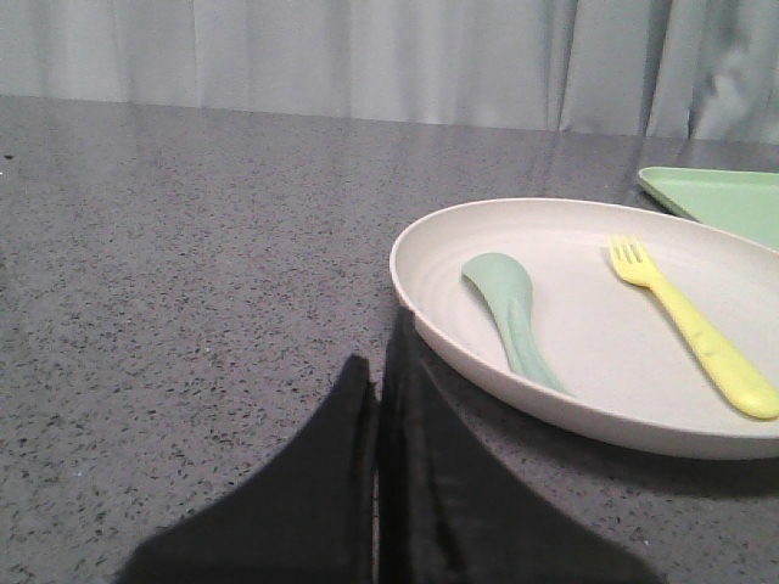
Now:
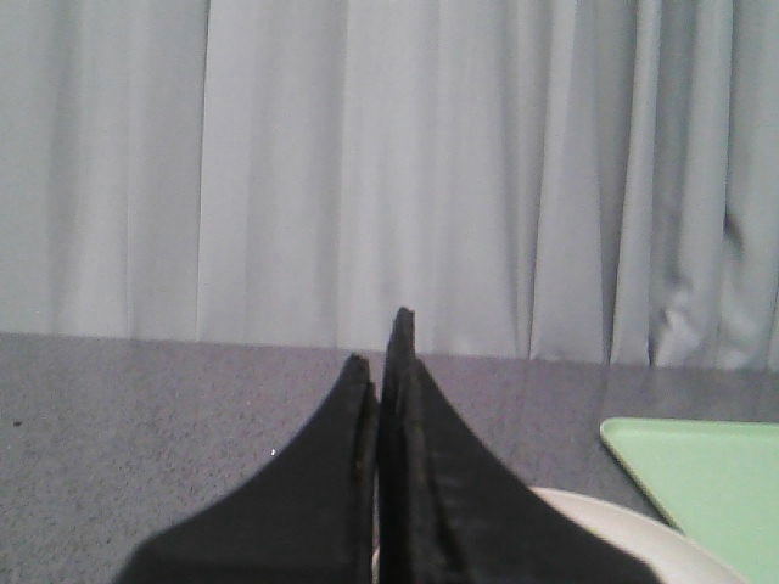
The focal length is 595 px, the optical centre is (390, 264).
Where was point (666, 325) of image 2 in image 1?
[712, 92]
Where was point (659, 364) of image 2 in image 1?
[698, 137]
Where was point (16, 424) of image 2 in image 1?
[7, 157]
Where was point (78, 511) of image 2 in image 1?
[78, 218]
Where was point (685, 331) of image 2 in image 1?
[733, 99]
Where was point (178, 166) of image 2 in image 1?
out of view
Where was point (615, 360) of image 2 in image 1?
[651, 133]
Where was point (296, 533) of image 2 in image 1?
on the gripper
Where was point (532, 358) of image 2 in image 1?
[562, 129]
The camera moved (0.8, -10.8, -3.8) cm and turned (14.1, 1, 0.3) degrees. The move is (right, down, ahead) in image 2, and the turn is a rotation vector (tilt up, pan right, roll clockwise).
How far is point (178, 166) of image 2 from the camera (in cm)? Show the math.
In image 1: out of view, so can't triangulate
Depth: about 75.4 cm
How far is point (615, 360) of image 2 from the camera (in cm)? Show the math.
In image 1: (651, 133)
Lens distortion: small
Corrected for the turn = (651, 133) rotated by (-14.1, -1, -0.3) degrees = (633, 281)
Parallax in y = 281 - 360 = -79 px
Pixels from centre = 281 - 264 = 17 px
Depth = (focal length * move down - pixels from centre * move ahead) / parallax = (595 * (-10.8) - 17 * (-3.8)) / (-79) = (-6426 - (-64.6)) / (-79) = -6361.4 / (-79) = 80.5 cm
